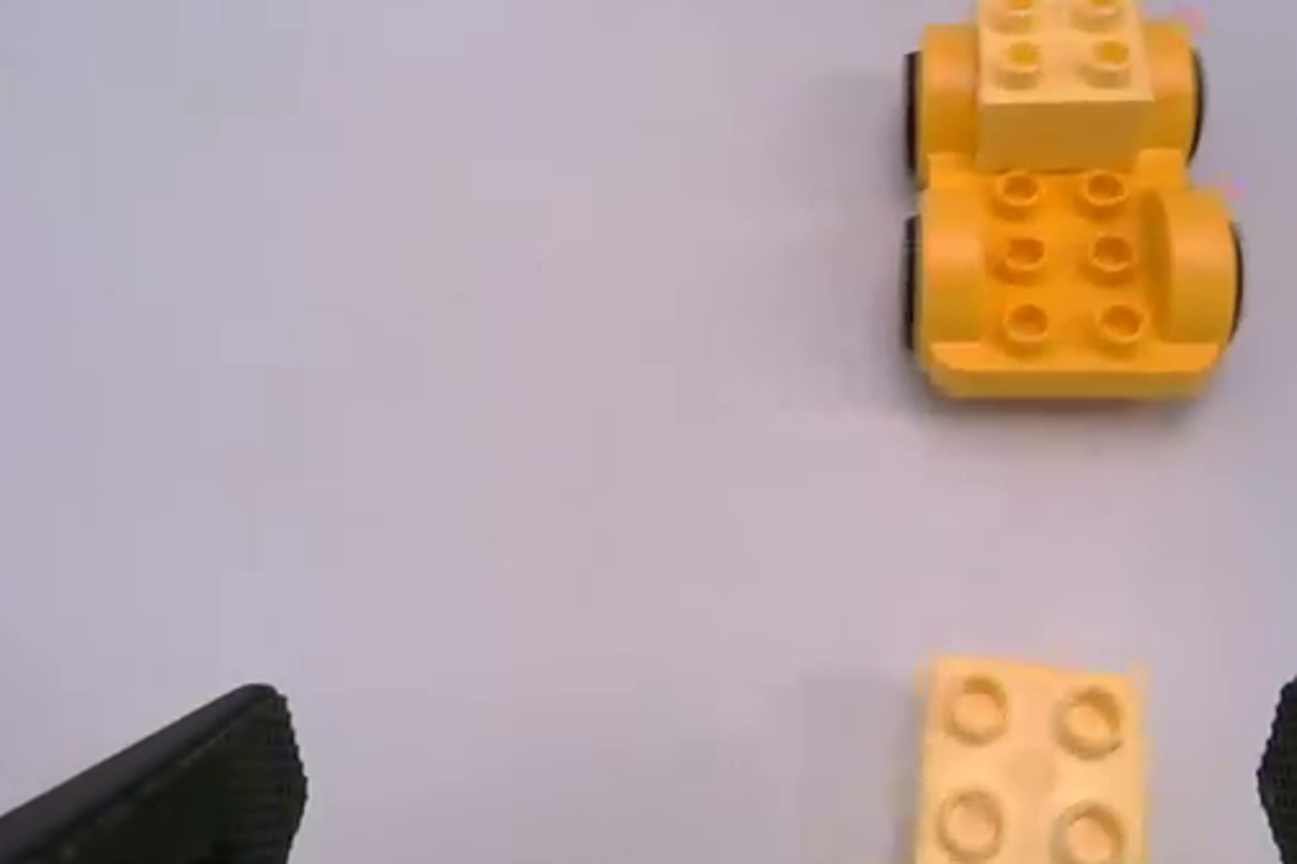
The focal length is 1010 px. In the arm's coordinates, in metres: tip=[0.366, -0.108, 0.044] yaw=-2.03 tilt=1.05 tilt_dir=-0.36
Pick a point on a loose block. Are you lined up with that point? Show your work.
Loose block: pixel (1030, 813)
Going straight down, the gripper lands at: (869, 860)
Gap right in the picture ≈ 0.025 m
Gap up in the picture ≈ 0.002 m
Picture right, in the arm's axes = (cos(yaw), sin(yaw)) = (cos(-2.03), sin(-2.03)) = (-0.443, -0.896)
Picture up, in the arm's axes = (-sin(yaw), cos(yaw)) = (0.896, -0.443)
Move = gap right * picture right + gap up * picture up = 0.025 * (-0.443, -0.896) + 0.002 * (0.896, -0.443) = (-0.009, -0.023) m
Goal = tip + move = (0.366, -0.108) + (-0.009, -0.023) = (0.357, -0.131) m
Distance to move = sqrt((-0.009)^2 + (-0.023)^2) = 0.025 m
Lined up (within 0.02 m)? 0.025 >= 0.02, so no
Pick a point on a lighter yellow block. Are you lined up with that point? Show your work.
Lighter yellow block: pixel (1061, 83)
Going straight down, the gripper lands at: (869, 860)
Gap right in the picture ≈ 0.047 m
Gap up in the picture ≈ 0.127 m
Picture right, in the arm's axes = (cos(yaw), sin(yaw)) = (cos(-2.03), sin(-2.03)) = (-0.443, -0.896)
Picture up, in the arm's axes = (-sin(yaw), cos(yaw)) = (0.896, -0.443)
Move = gap right * picture right + gap up * picture up = 0.047 * (-0.443, -0.896) + 0.127 * (0.896, -0.443) = (0.093, -0.098) m
Goal = tip + move = (0.366, -0.108) + (0.093, -0.098) = (0.459, -0.206) m
Distance to move = sqrt(0.093^2 + (-0.098)^2) = 0.135 m
Lined up (within 0.02 m)? 0.135 >= 0.02, so no
